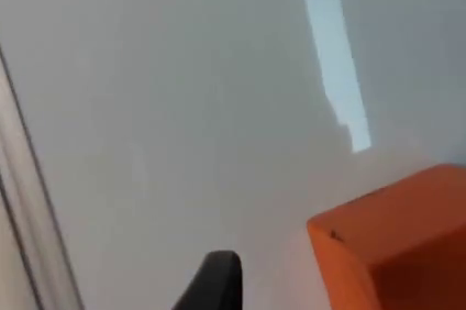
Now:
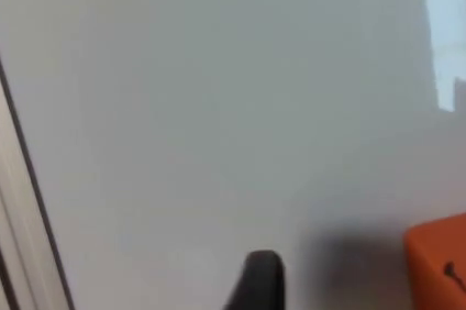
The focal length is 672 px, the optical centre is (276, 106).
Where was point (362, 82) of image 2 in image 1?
[265, 121]
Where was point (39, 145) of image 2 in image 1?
[48, 187]
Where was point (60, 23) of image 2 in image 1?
[59, 102]
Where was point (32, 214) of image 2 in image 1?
[46, 237]
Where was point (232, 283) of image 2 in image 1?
[191, 270]
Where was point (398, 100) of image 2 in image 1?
[290, 130]
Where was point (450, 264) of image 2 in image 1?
[333, 231]
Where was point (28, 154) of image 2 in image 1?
[41, 194]
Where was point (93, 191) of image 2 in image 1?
[89, 215]
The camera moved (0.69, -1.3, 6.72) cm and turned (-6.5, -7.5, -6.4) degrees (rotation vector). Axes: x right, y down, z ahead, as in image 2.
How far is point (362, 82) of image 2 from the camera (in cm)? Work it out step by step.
Same point in image 1: (265, 121)
Lens distortion: small
With the camera's turn undone = (265, 121) rotated by (6.5, 7.5, 6.4) degrees = (356, 48)
Shift in y = 48 - 82 = -34 px
Pixels from centre = 48 - 106 = -58 px
Depth = (focal length * move down - pixels from centre * move ahead) / shift = (672 * (-1.3) - (-58) * 6.72) / (-34) = (-873.6 - (-389.76)) / (-34) = -483.84 / (-34) = 14.2 cm
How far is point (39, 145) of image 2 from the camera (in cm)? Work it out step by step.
Same point in image 1: (48, 187)
Lens distortion: small
With the camera's turn undone = (48, 187) rotated by (6.5, 7.5, 6.4) degrees = (140, 89)
Shift in x = 140 - 39 = 101 px
Pixels from centre = 140 - 276 = -136 px
Depth = (focal length * move right - pixels from centre * move ahead) / shift = (672 * 0.69 - (-136) * 6.72) / 101 = (463.68 - (-913.92)) / 101 = 1377.6 / 101 = 13.6 cm
